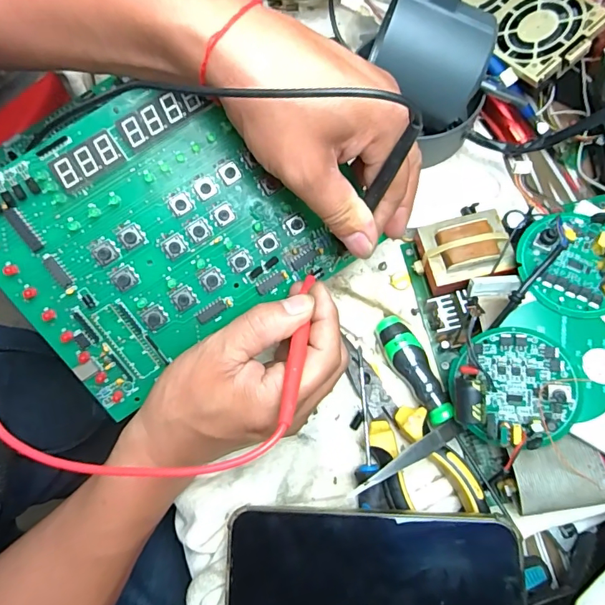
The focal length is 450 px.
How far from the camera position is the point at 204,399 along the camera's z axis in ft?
0.792

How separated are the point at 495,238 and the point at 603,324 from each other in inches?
3.29

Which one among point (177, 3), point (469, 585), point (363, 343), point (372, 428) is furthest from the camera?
point (363, 343)

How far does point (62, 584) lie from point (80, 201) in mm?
221

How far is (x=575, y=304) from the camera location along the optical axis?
278mm

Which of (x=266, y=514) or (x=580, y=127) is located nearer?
(x=266, y=514)

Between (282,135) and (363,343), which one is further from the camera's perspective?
(363,343)

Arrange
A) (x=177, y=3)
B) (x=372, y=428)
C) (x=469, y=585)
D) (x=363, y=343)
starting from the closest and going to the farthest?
1. (x=177, y=3)
2. (x=469, y=585)
3. (x=372, y=428)
4. (x=363, y=343)

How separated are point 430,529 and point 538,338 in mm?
127

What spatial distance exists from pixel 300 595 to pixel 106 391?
169mm

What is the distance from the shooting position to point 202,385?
0.799 ft

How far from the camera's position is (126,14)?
0.202m

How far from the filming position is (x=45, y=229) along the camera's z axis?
26.4 centimetres

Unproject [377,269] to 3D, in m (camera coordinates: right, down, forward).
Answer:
(0.058, -0.025, 0.347)

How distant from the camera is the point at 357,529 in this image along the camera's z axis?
0.257 metres

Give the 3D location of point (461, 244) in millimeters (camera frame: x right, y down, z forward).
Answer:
(108, -39, 306)

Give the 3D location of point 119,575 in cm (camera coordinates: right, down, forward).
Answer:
(-11.0, 16.4, 27.0)

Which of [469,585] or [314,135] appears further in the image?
[469,585]

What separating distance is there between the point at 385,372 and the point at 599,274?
0.488 ft

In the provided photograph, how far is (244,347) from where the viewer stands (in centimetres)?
24.9

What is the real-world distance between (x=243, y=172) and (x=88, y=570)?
0.250 m

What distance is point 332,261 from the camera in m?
0.304

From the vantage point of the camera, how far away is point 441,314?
0.307 m
